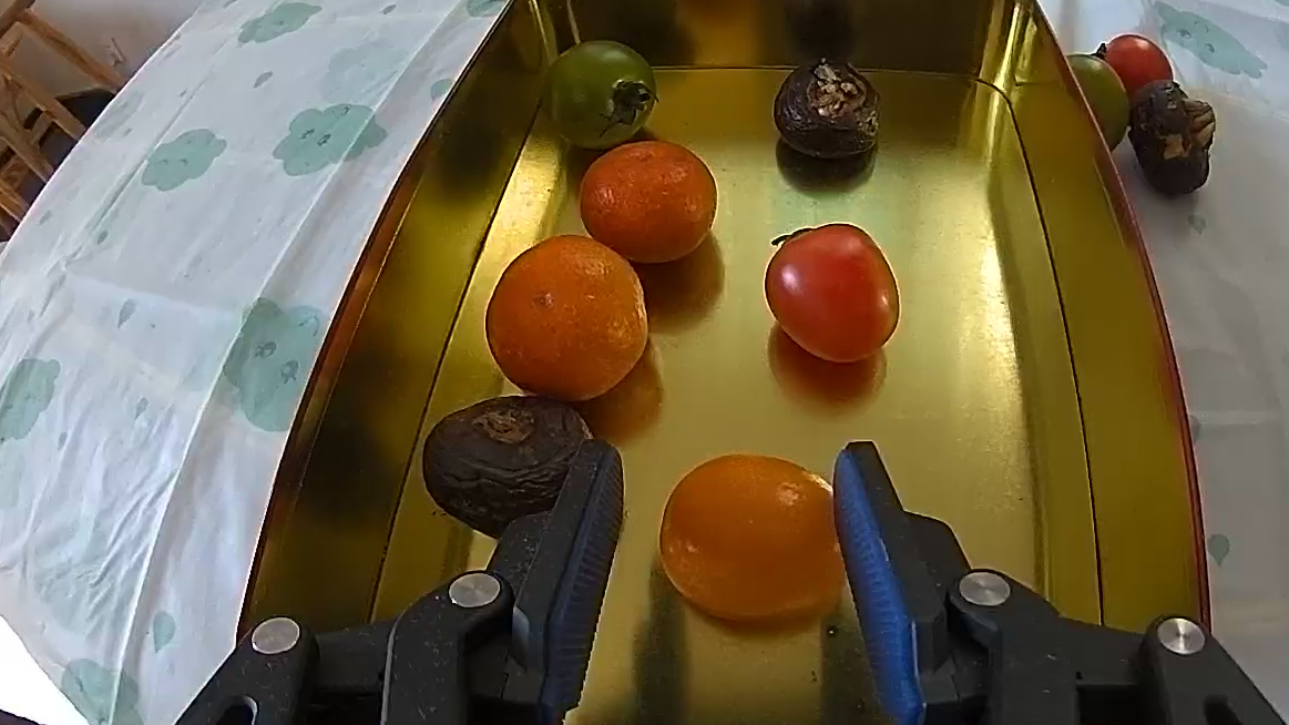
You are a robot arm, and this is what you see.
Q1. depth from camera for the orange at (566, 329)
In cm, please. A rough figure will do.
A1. 15 centimeters

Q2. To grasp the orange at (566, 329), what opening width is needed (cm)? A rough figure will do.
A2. 4 centimeters

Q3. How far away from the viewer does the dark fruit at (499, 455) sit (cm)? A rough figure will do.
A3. 13 centimeters

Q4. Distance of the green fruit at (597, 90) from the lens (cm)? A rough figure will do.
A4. 21 centimeters

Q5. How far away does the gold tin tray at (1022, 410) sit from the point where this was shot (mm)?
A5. 164 millimeters

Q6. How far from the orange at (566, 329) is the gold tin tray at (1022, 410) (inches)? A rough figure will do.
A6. 5 inches

